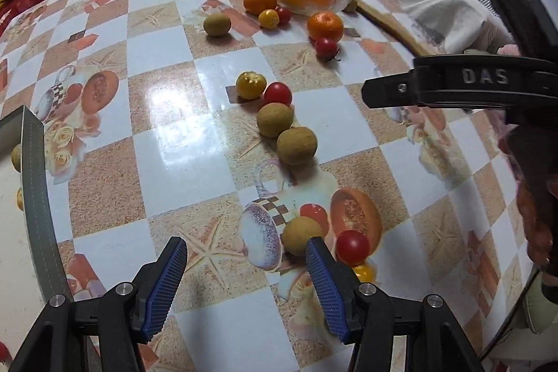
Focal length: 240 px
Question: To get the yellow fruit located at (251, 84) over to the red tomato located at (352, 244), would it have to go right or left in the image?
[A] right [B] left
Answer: A

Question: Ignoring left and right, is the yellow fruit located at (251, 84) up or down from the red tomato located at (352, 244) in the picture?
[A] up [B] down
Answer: A

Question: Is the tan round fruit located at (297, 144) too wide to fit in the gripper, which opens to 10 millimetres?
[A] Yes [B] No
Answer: A

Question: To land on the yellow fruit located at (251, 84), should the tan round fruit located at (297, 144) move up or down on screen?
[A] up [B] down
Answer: A

